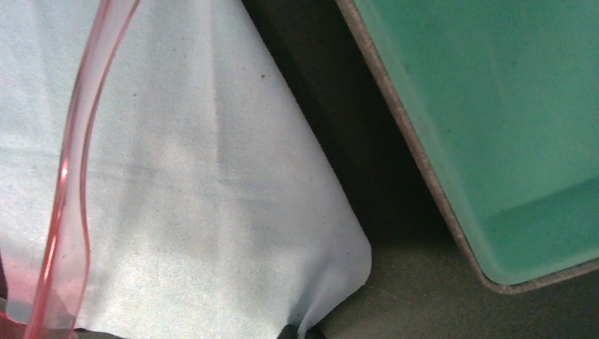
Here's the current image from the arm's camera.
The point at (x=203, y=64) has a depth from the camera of 8.5 cm.
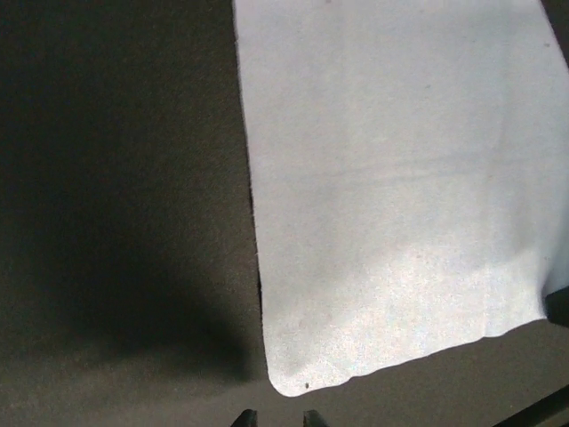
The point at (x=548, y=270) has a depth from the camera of 15.5 cm.
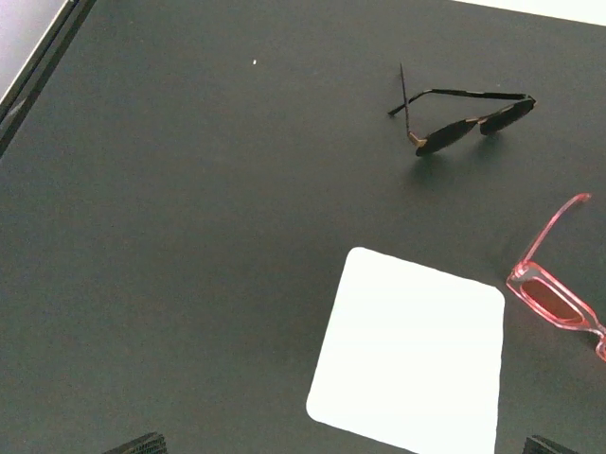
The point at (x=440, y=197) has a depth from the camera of 37.4 cm.
